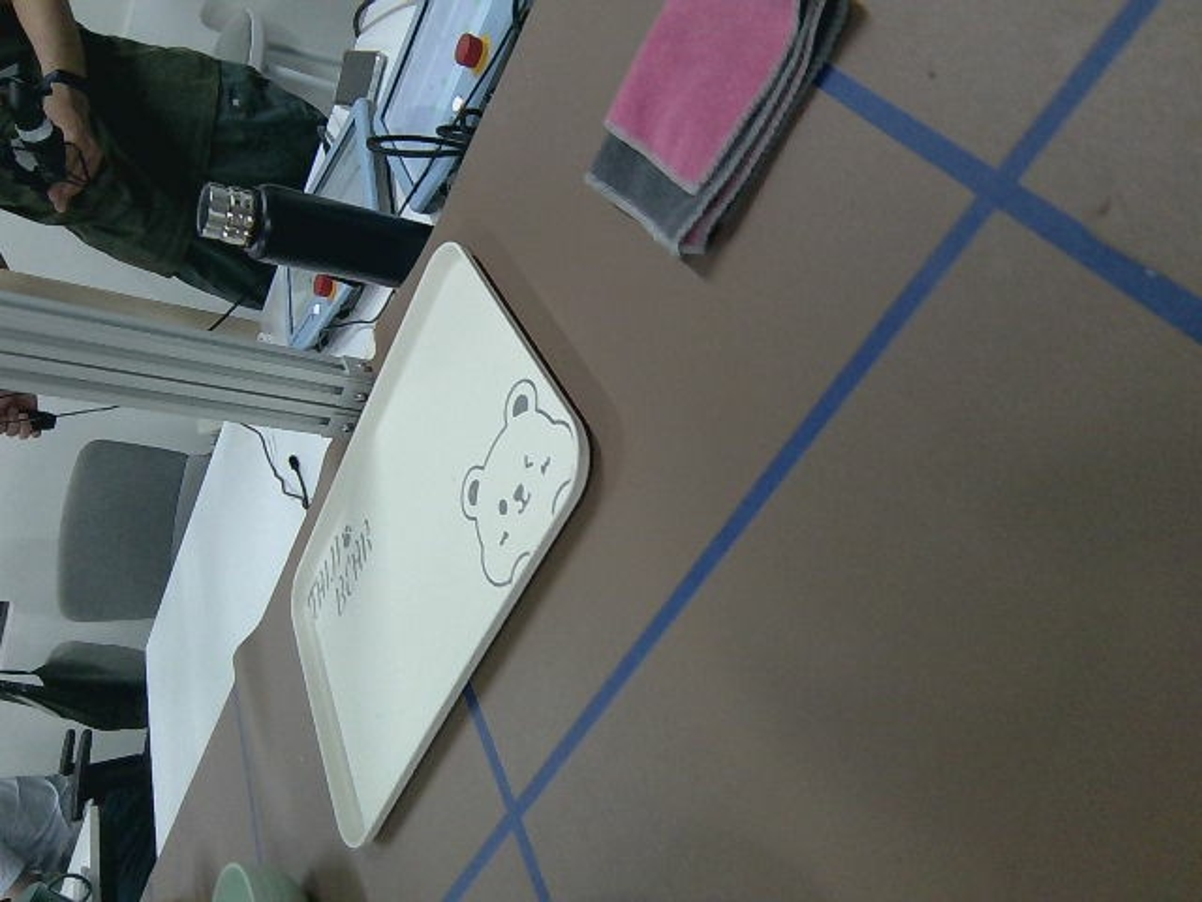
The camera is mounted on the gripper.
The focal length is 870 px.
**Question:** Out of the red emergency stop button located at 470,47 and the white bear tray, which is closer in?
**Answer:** That's the white bear tray.

